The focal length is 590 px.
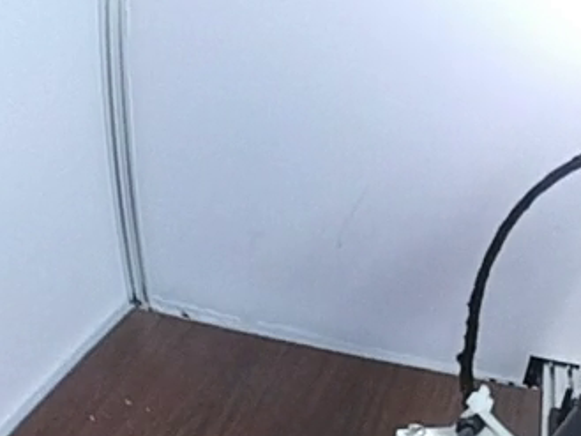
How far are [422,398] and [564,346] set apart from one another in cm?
25.2

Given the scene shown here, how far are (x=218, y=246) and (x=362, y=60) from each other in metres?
0.399

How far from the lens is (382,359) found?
89.2 centimetres

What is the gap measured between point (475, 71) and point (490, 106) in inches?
2.03

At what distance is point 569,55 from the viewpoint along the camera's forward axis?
684 mm

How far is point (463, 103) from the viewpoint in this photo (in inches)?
29.97

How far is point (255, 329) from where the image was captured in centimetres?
97.0

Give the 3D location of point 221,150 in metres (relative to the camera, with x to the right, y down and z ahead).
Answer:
(-0.109, -0.105, 0.930)

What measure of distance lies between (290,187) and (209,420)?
0.362m

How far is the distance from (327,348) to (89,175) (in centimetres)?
47.4

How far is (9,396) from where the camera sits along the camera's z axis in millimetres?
793

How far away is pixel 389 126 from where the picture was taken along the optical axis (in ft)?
2.667

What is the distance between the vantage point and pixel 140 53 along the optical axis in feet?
3.012

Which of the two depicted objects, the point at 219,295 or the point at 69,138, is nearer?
the point at 69,138

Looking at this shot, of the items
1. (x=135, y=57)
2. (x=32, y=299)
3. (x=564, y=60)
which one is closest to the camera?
(x=564, y=60)

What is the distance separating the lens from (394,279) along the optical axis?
2.955 feet

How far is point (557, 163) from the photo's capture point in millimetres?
742

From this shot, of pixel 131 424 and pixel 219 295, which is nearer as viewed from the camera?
pixel 131 424

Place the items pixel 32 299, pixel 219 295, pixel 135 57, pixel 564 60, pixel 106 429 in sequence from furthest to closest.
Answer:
pixel 219 295 > pixel 135 57 > pixel 32 299 > pixel 106 429 > pixel 564 60

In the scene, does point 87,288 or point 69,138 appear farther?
point 87,288

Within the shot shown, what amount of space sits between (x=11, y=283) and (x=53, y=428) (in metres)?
0.209

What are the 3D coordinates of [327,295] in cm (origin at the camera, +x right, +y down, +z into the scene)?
(6.0, 12.6, 95.7)

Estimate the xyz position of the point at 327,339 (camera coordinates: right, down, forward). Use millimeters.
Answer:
(58, 196, 943)
